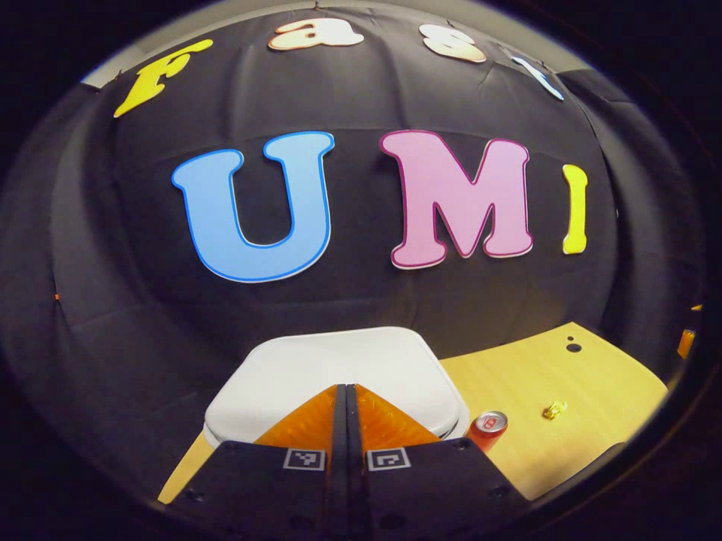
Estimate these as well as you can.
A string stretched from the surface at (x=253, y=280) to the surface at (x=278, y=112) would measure 396 mm.
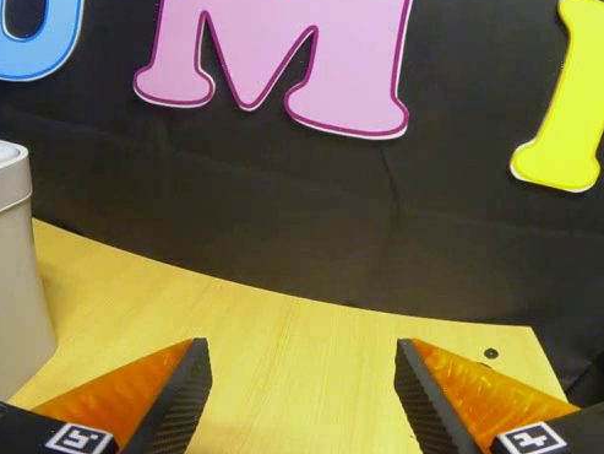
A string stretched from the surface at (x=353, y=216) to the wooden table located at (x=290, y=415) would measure 318 mm.
